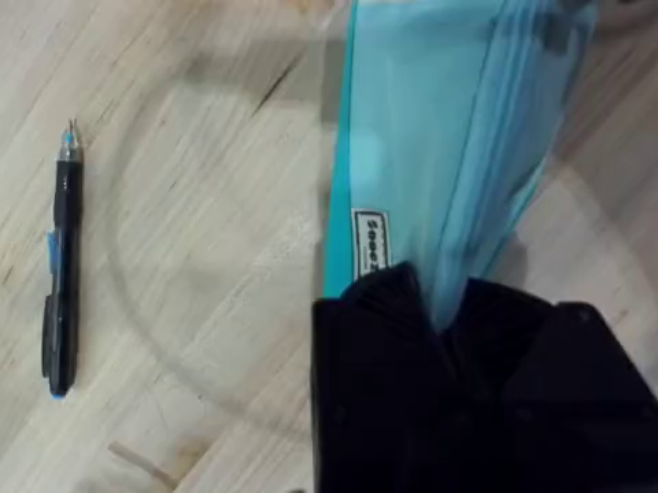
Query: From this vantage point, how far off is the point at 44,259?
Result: 10.3 in.
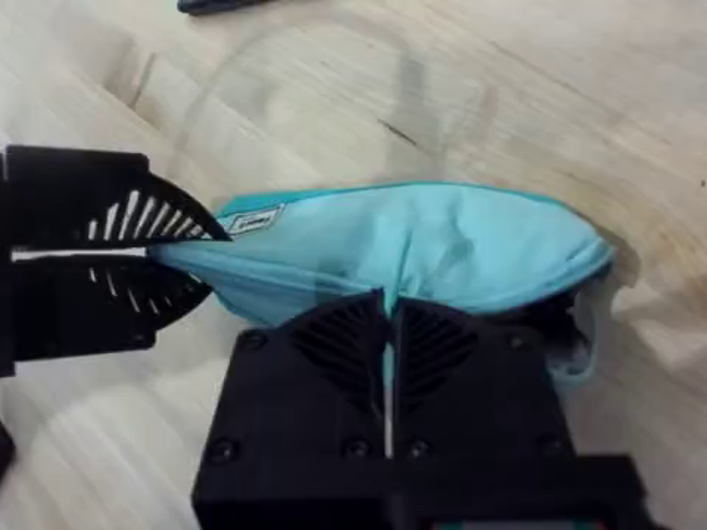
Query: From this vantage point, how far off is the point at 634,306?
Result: 9.6 in.
